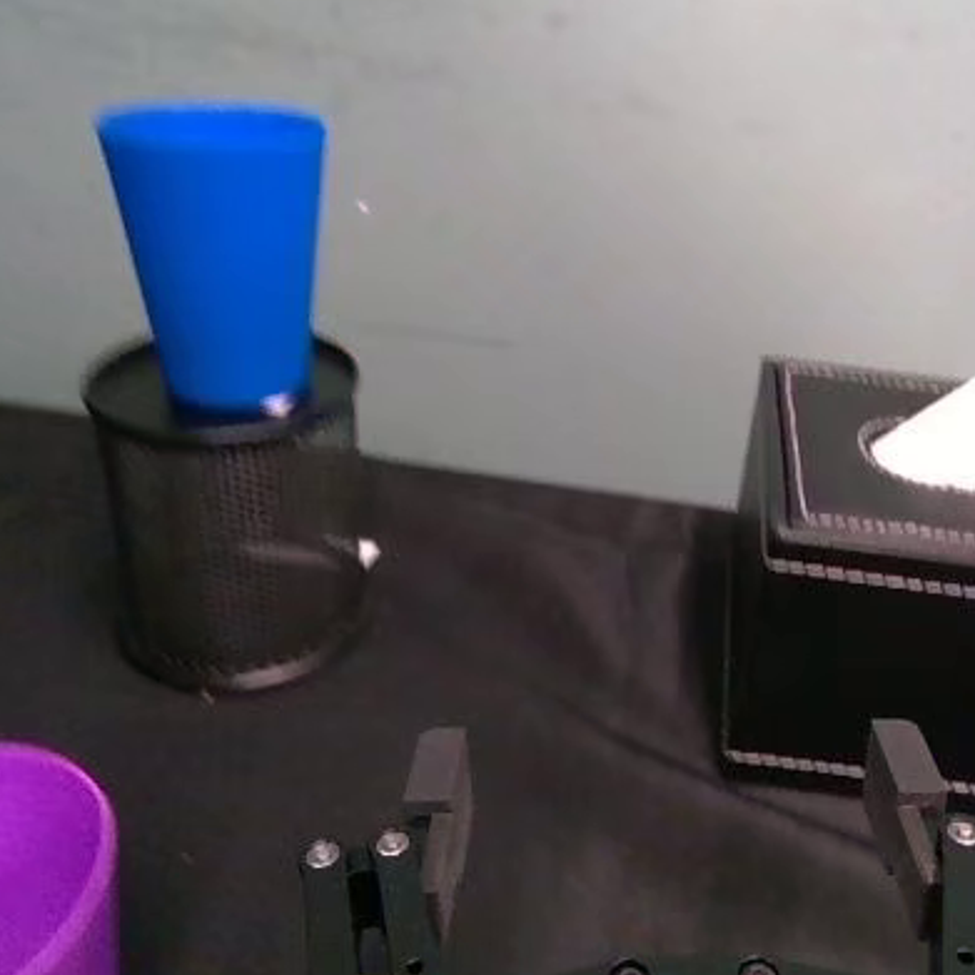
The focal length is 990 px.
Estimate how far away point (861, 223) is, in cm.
65.6
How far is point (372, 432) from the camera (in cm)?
79.8
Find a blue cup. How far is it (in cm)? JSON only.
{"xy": [213, 178], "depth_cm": 26.3}
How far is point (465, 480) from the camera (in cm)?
46.2
